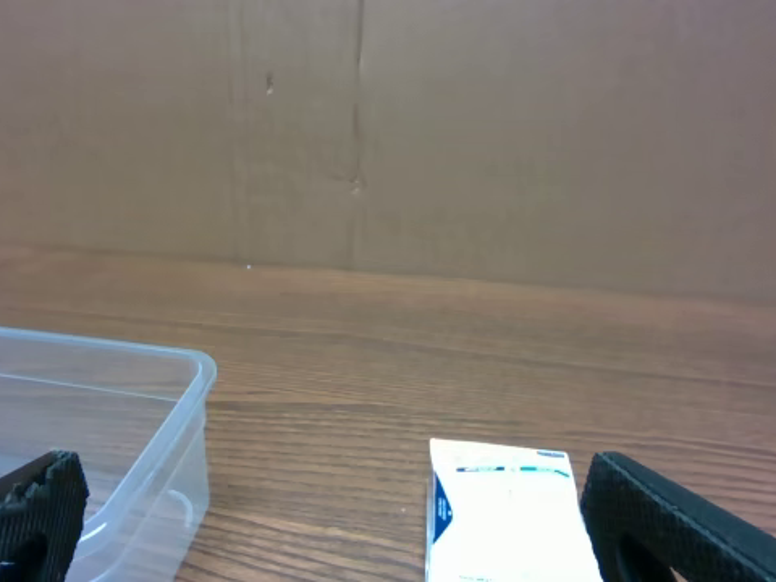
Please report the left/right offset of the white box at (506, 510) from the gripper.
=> Right: 9.3 centimetres.
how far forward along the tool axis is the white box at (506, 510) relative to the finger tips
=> Approximately 12.8 centimetres.
